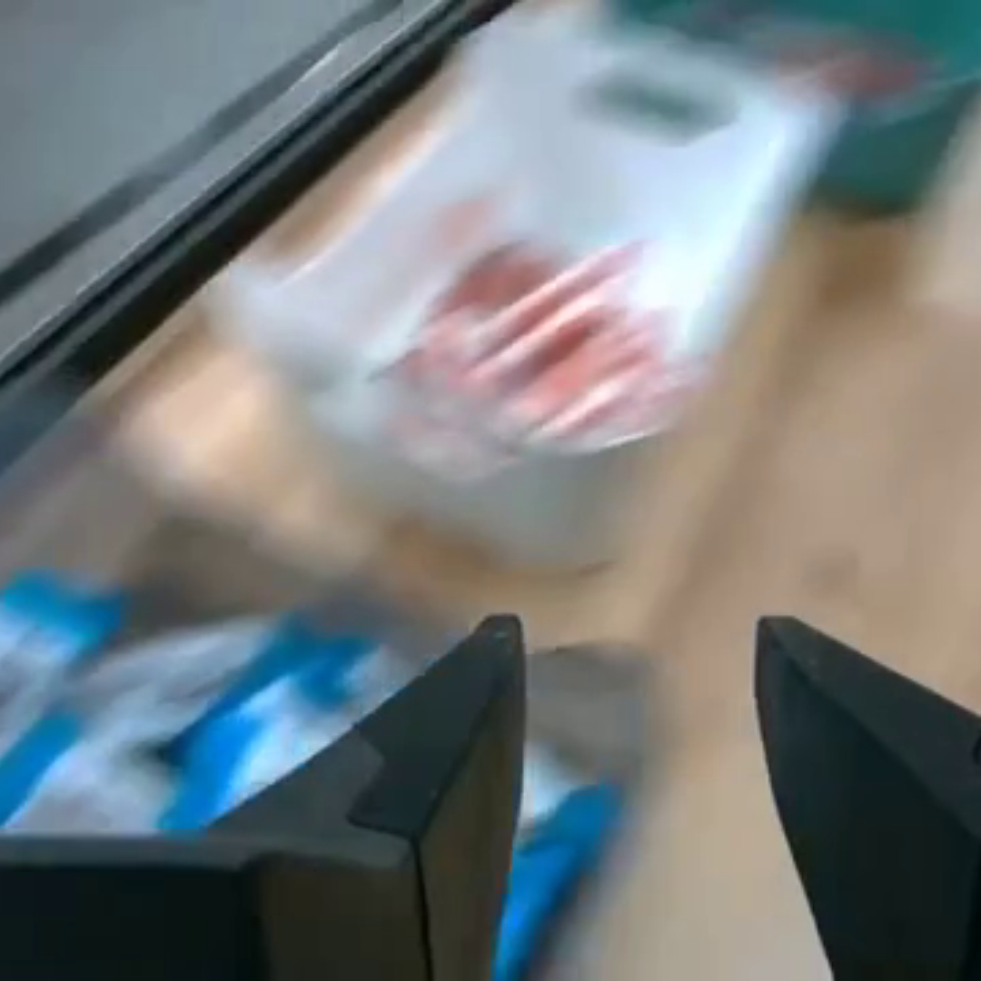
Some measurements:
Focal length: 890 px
<question>How far is the white bin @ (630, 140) from the end effector fingertips in centimetres?</question>
<answer>roughly 31.0cm</answer>
